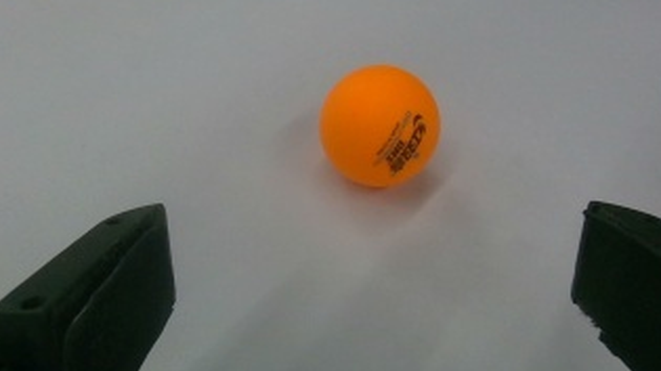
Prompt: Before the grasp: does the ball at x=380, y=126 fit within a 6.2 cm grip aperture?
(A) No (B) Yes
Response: B

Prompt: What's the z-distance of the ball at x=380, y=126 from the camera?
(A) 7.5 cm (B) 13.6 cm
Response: B

